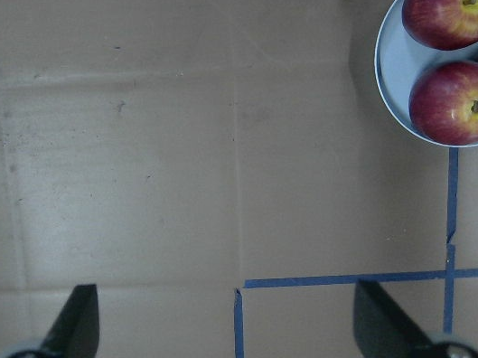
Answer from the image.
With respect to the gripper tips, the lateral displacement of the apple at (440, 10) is 20.2cm to the right.
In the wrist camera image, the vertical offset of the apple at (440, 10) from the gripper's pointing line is 15.1cm up.
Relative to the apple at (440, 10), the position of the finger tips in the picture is lower.
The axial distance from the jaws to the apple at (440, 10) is 22.2cm.
